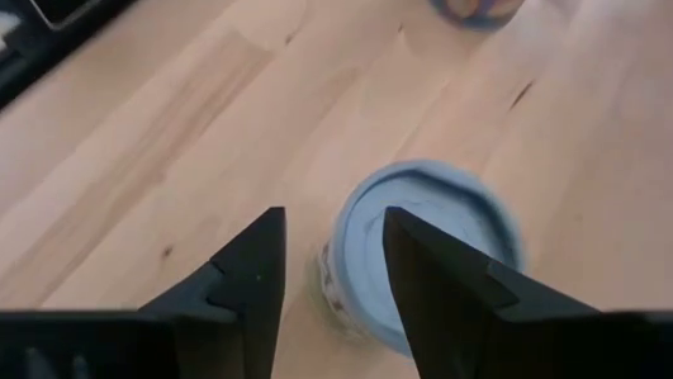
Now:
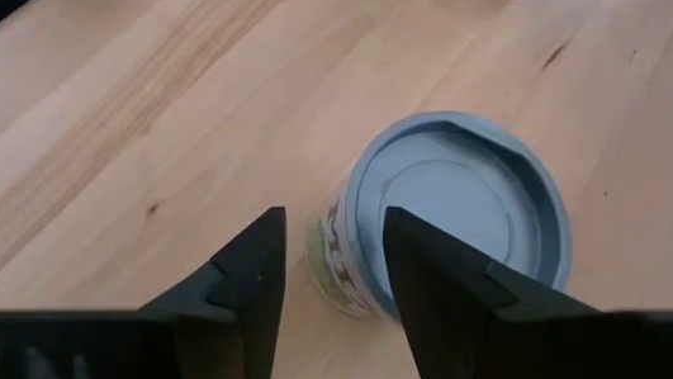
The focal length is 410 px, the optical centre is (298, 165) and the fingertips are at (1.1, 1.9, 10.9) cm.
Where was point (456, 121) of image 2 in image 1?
[425, 173]
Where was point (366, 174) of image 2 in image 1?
[352, 215]
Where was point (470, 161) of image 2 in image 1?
[443, 203]
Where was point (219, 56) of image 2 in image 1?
[221, 111]
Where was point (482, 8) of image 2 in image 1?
[454, 55]
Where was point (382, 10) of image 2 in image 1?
[364, 62]
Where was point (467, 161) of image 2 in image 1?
[439, 203]
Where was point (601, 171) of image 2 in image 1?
[569, 201]
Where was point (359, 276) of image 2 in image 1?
[351, 305]
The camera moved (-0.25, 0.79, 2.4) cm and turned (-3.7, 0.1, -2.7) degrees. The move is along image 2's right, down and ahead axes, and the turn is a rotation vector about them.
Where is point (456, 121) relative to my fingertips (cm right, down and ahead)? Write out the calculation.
Match in image 1: (425, 173)
Lens distortion: small
With the camera's turn undone = (425, 173) rotated by (3.7, -0.1, 2.7) degrees = (424, 152)
Parallax in x = 424 − 456 = -32 px
Pixels from centre = 424 − 298 = 126 px
Depth = (focal length × move right − pixels from centre × move ahead) ÷ parallax = (410 × (-0.25) − 126 × 2.4) ÷ (-32) = (-102.5 − 302.4) ÷ (-32) = -404.9 ÷ (-32) = 12.7 cm
Right of the camera = (x − centre x) × depth ÷ focal length = (456 − 298) × 12.7 ÷ 410 = 4.9 cm
Down from the camera = (y − centre y) × depth ÷ focal length = (121 − 165) × 12.7 ÷ 410 = -1.4 cm
From the fingertips = (right, down, depth) − fingertips = (4.9, -1.4, 12.7) − (1.1, 1.9, 10.9) = (3.8, -3.3, 1.8) cm
Between the fingers? no
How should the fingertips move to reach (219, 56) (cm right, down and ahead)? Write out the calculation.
Match in image 1: (221, 111)
Lens distortion: small
With the camera's turn undone = (221, 111) rotated by (3.7, -0.1, 2.7) degrees = (223, 80)
Parallax in y = 80 − 56 = 24 px
Pixels from centre = 80 − 165 = -85 px
Depth = (focal length × move down − pixels from centre × move ahead) ÷ parallax = (410 × 0.79 − (-85) × 2.4) ÷ 24 = (323.9 − (-204)) ÷ 24 = 527.9 ÷ 24 = 22.0 cm
Right of the camera = (x − centre x) × depth ÷ focal length = (219 − 298) × 22.0 ÷ 410 = -4.2 cm
Down from the camera = (y − centre y) × depth ÷ focal length = (56 − 165) × 22.0 ÷ 410 = -5.8 cm
From the fingertips = (right, down, depth) − fingertips = (-4.2, -5.8, 22.0) − (1.1, 1.9, 10.9) = (-5.3, -7.7, 11.1) cm
Between the fingers? no
